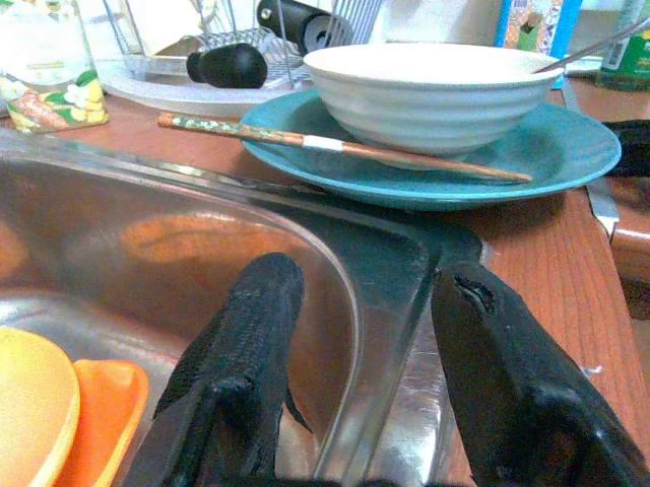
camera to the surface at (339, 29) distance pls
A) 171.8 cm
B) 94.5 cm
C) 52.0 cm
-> C)
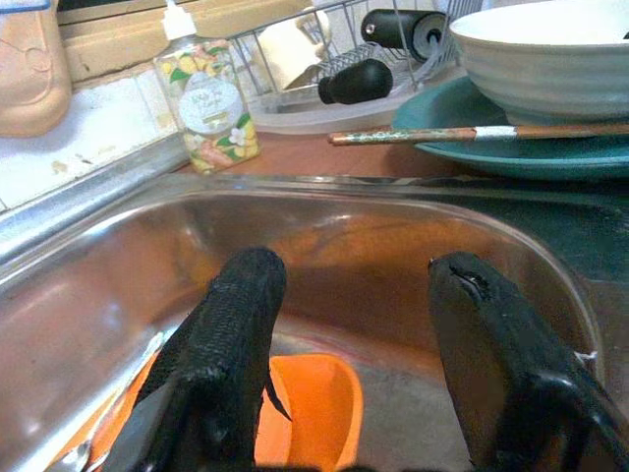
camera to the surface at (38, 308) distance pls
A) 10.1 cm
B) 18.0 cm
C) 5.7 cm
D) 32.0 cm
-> D)
